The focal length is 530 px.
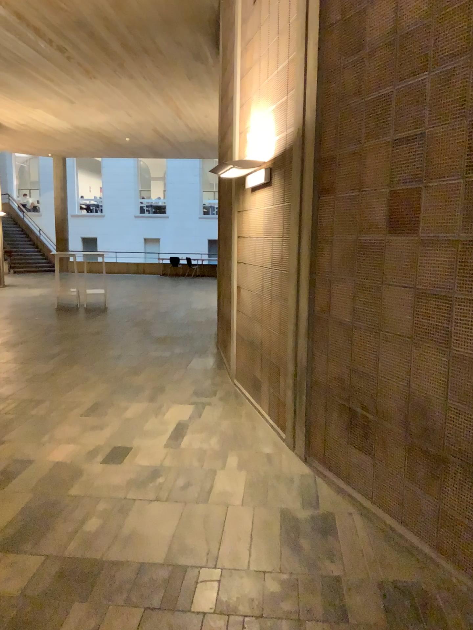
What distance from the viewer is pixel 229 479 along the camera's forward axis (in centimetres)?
340

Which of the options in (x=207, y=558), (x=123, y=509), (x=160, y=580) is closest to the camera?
(x=160, y=580)

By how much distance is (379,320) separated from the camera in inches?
113

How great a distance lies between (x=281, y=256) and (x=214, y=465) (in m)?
1.63

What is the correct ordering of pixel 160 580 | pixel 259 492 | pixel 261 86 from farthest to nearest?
pixel 261 86 → pixel 259 492 → pixel 160 580

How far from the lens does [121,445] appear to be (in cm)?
388

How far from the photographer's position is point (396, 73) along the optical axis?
8.71 ft

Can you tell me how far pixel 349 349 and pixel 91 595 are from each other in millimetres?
1857

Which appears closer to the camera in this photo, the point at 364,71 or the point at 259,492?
the point at 364,71

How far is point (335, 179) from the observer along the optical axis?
3.22 metres

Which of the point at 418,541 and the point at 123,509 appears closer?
the point at 418,541

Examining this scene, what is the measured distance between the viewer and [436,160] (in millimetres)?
2420

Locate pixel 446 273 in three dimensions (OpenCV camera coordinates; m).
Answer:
(0.95, -0.18, 2.39)

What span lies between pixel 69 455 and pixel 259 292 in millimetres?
2035

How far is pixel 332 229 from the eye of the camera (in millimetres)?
3271

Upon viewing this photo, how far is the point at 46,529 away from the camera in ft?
9.11

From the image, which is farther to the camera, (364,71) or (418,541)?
(364,71)

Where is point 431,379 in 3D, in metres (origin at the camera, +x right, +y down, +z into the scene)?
(0.92, 0.31, 2.51)

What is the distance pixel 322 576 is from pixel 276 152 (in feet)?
9.45

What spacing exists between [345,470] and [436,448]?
33.5 inches

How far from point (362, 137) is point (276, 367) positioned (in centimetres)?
193

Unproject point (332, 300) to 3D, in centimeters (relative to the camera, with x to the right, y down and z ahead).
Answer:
(60, -8, 330)

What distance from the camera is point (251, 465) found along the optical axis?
3.62 m
